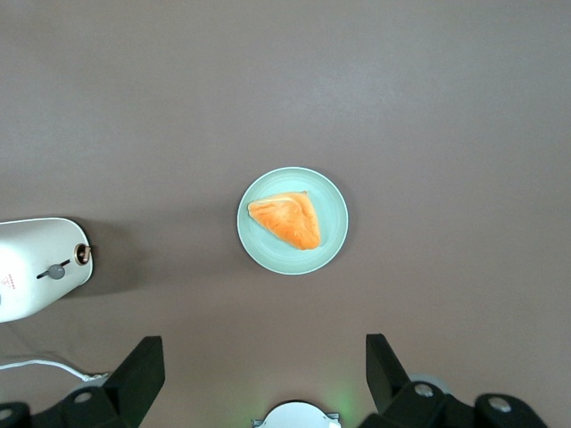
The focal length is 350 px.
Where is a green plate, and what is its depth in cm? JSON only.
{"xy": [266, 249], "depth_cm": 64.0}
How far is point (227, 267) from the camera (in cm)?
66.1
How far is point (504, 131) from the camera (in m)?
0.61
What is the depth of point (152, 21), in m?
0.57
